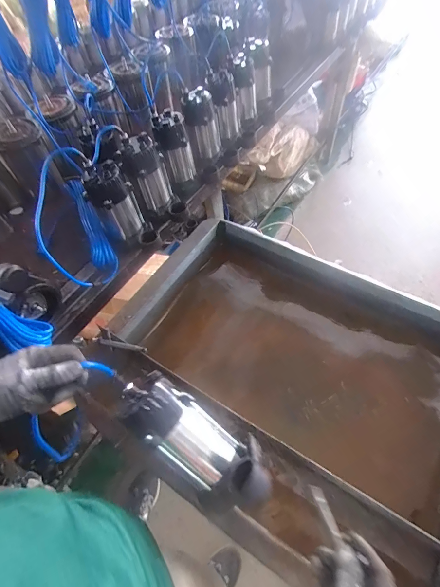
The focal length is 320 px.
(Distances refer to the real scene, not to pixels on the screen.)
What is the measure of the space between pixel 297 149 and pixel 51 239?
141.2cm

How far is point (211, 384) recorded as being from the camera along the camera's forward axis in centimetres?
84.4

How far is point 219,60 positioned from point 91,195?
72.7cm

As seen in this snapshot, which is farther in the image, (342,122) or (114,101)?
(342,122)

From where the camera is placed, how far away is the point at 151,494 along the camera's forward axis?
114.8 centimetres

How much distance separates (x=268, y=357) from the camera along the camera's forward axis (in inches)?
33.31

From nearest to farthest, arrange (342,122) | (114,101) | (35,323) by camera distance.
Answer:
(35,323) → (114,101) → (342,122)

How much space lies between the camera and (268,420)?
0.796 m

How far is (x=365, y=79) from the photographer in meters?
2.199

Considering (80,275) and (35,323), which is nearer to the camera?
(35,323)

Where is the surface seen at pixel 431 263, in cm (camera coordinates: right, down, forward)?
(107.6, -15.4, 162.3)

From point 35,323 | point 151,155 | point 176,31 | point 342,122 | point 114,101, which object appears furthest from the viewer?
point 342,122

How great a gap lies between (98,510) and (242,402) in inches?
18.90

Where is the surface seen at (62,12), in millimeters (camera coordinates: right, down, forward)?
(-348, -620, 705)

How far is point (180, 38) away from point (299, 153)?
890 millimetres

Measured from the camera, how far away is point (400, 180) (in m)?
1.888

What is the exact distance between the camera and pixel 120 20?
1005mm

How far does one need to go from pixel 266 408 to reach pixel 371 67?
2.447m

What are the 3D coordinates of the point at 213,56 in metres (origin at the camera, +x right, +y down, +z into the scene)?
(-0.022, -0.778, 1.048)

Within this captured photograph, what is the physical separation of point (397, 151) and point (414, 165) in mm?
163

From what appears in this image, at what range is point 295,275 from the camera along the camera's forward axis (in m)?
0.839

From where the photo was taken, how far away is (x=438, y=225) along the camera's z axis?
170.4 cm

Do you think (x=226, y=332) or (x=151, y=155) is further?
(x=226, y=332)
